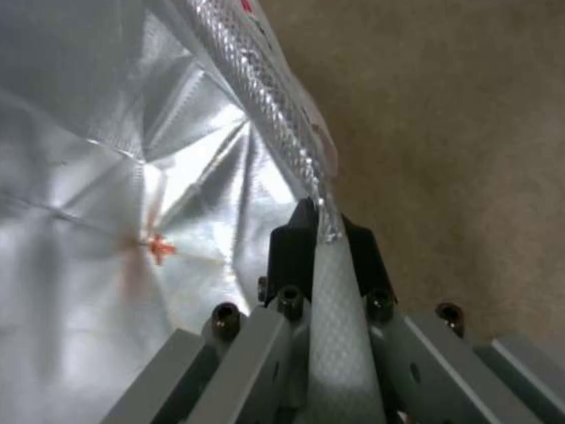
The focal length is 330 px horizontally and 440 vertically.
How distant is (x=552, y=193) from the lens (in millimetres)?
390

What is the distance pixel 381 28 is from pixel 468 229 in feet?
0.925

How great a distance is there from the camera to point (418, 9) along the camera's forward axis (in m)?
0.535

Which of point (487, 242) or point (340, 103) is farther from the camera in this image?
point (340, 103)

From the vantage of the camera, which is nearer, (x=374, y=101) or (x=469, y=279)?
(x=469, y=279)

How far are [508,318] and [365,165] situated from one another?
209 millimetres

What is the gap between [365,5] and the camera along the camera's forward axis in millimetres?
553

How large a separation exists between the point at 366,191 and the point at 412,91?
14.2 cm

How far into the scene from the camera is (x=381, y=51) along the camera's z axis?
0.504 m

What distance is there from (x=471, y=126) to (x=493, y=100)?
5.1 centimetres

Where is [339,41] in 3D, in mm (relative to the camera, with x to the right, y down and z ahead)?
(91, -205, 523)

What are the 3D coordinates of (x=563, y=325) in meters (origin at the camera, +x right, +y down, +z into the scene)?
(0.301, 0.091, 0.343)

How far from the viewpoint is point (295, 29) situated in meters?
0.544

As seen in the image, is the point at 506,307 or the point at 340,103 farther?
the point at 340,103

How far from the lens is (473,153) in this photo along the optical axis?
41.9cm

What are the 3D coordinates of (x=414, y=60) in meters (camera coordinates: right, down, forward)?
(0.200, -0.172, 0.488)

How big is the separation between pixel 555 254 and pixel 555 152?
107 mm

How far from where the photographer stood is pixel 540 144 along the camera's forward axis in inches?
16.28

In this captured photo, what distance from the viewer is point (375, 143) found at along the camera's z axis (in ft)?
1.447

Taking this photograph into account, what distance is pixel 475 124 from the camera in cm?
43.4

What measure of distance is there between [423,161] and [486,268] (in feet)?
0.399
